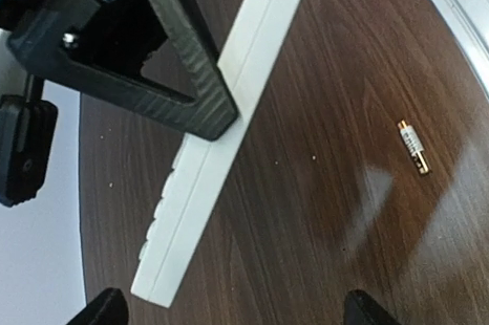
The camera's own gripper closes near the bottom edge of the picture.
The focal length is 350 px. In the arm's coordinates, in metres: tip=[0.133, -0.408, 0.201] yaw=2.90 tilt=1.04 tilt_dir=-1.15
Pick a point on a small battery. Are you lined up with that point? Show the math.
Small battery: at (411, 139)
Where the gripper would land, going straight down: (425, 259)
Error right in the picture: about -0.002 m
Error up in the picture: about 0.091 m
Picture right, in the arm's axes = (cos(yaw), sin(yaw)) = (cos(2.90), sin(2.90)) = (-0.971, 0.239)
Picture up, in the arm's axes = (-sin(yaw), cos(yaw)) = (-0.239, -0.971)
Move = error right * picture right + error up * picture up = -0.002 * (-0.971, 0.239) + 0.091 * (-0.239, -0.971) = (-0.020, -0.089) m
Target = tip + move = (0.133, -0.408) + (-0.020, -0.089) = (0.113, -0.497) m
Length of the move = sqrt((-0.020)^2 + (-0.089)^2) = 0.091 m
Lined up (within 0.02 m)? 0.091 >= 0.02, so no
